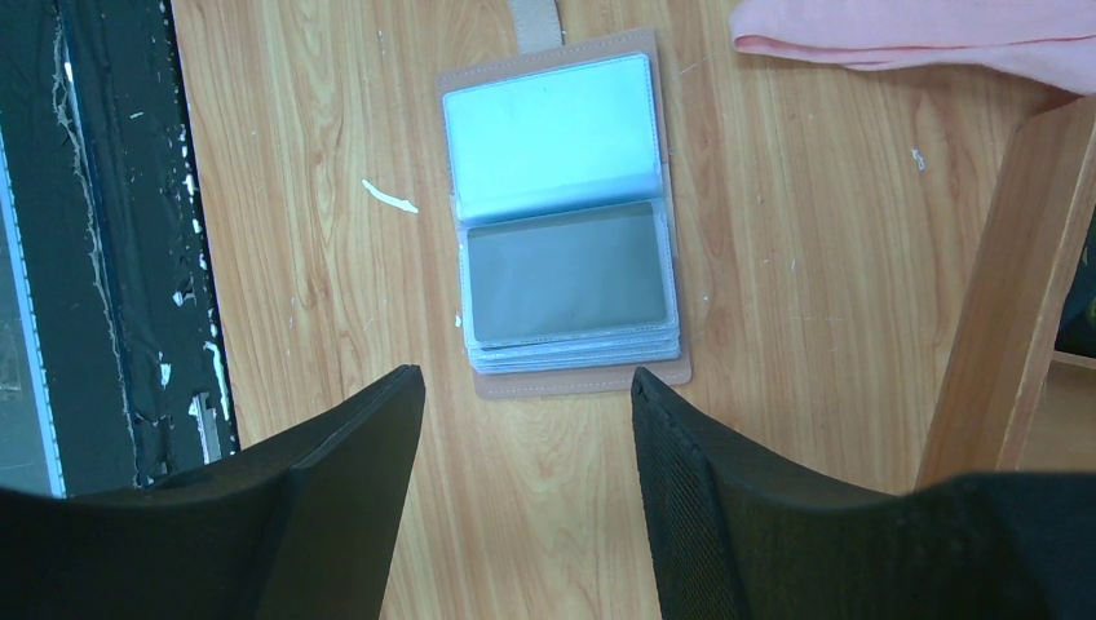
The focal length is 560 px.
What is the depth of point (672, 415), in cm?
10.6
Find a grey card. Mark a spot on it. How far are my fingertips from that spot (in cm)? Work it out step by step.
Where the fingertips would meet: pixel (520, 380), depth: about 14.9 cm
Grey card: pixel (565, 270), depth: about 24.7 cm
Forward = object depth - fingertip depth = 24.7 - 14.9 = 9.8 cm
Right of the fingertips: about 1.6 cm
Down from the fingertips: about -3.6 cm
Distance = sqrt(forward^2 + right^2 + down^2) = sqrt(9.8^2 + 1.6^2 + (-3.6)^2) = 10.6 cm
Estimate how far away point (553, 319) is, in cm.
24.6
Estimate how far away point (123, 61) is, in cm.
30.6
